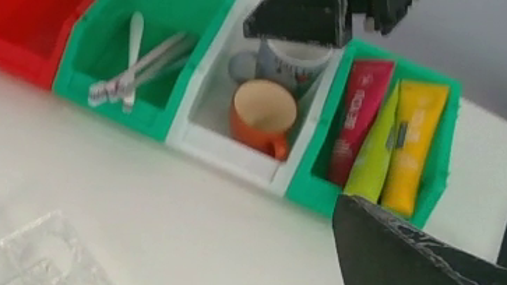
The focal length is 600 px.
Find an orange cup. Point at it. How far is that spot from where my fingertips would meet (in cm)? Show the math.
Where the fingertips would meet: pixel (160, 207), depth ≈ 14.9 cm
Orange cup: pixel (264, 112), depth ≈ 56.7 cm
Forward = object depth - fingertip depth = 56.7 - 14.9 = 41.8 cm
Right of the fingertips ≈ 9.4 cm
Down from the fingertips ≈ -4.0 cm
Distance = √(forward² + right² + down²) = √(41.8² + 9.4² + (-4.0)²) = 43.0 cm
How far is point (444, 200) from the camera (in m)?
0.608
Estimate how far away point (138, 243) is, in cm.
53.0
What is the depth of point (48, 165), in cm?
56.4
